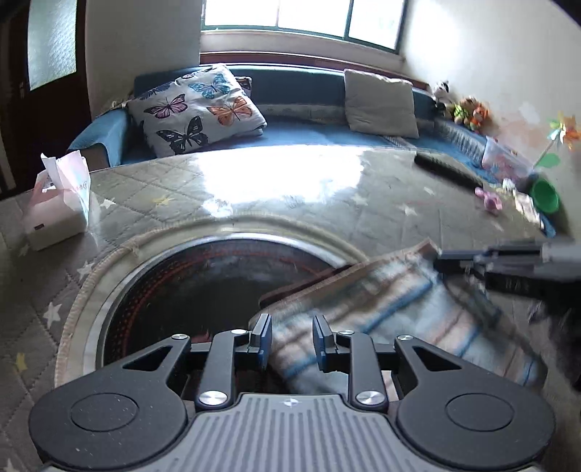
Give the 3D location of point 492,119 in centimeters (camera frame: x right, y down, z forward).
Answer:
(162.8, -109.2, 151.9)

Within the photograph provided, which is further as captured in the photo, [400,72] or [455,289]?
[400,72]

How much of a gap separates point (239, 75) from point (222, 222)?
155.6 cm

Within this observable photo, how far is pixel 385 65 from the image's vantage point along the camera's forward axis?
2.23 meters

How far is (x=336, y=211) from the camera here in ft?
1.07

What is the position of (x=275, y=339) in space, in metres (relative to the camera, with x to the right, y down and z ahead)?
(-0.012, 0.058, 0.177)

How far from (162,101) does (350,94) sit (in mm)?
1251

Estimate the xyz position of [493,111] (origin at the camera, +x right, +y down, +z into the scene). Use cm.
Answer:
(162.9, -115.9, 148.0)

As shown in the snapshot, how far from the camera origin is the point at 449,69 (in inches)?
68.37

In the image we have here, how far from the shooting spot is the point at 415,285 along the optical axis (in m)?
0.21

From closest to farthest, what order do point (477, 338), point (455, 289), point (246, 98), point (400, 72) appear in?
1. point (477, 338)
2. point (455, 289)
3. point (246, 98)
4. point (400, 72)

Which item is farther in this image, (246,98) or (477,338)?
(246,98)

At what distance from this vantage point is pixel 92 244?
23.9 cm

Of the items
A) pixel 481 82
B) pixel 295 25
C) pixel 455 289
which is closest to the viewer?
pixel 455 289

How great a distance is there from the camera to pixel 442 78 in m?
1.86

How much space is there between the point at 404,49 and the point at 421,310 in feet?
10.74

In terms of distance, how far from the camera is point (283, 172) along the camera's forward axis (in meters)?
0.39

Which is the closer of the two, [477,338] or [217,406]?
[217,406]

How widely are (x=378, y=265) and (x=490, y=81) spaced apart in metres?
2.41

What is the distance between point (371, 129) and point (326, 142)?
0.51 m

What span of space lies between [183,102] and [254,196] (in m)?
1.17

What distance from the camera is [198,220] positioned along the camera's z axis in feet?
0.94

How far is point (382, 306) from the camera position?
199 millimetres
